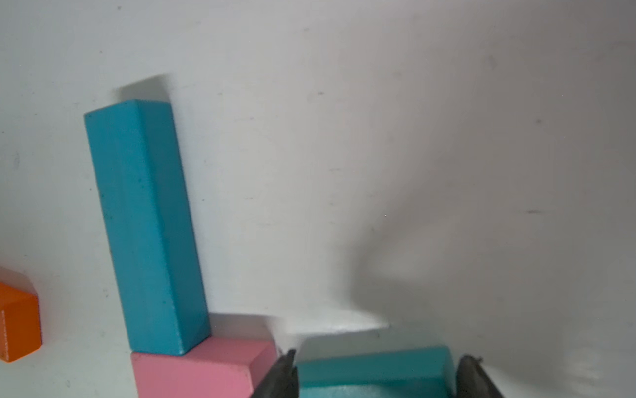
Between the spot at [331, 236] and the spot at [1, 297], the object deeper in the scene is the spot at [1, 297].
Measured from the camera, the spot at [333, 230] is 4 inches away.
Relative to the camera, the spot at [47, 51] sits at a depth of 6 inches.
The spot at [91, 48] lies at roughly 6 inches from the camera.
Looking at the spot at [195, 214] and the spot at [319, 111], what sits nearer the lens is the spot at [319, 111].
